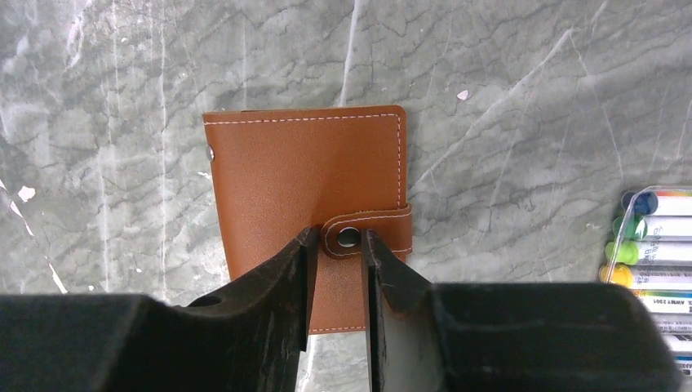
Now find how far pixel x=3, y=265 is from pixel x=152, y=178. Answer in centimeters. 9.6cm
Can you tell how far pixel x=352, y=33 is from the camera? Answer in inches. 5.5in
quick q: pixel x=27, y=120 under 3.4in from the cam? no
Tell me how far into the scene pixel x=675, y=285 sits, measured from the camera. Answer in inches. 6.3in
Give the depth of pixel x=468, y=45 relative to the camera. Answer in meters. 0.140m
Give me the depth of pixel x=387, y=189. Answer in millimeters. 155mm
